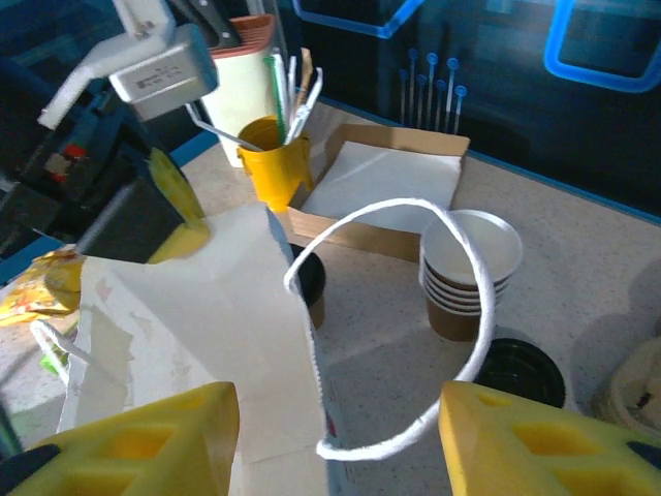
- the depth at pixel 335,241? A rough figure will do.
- Around 0.57 meters.
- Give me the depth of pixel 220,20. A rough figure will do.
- Around 0.55 meters.
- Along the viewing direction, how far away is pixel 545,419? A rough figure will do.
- Around 0.07 meters.
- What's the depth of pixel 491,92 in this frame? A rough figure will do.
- Around 0.60 meters.
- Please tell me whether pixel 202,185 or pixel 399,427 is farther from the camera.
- Pixel 202,185.
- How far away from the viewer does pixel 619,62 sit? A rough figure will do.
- Around 0.47 meters.
